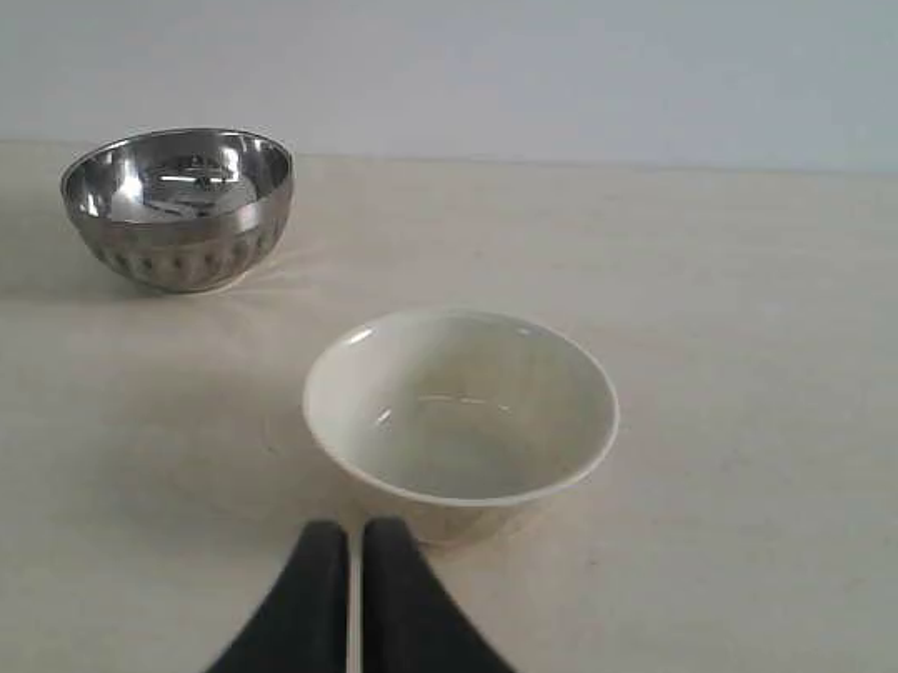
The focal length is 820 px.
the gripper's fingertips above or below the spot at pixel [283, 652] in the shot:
above
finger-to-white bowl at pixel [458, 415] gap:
0.292 metres
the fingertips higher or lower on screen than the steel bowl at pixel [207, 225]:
lower
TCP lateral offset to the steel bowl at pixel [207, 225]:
0.081 metres left
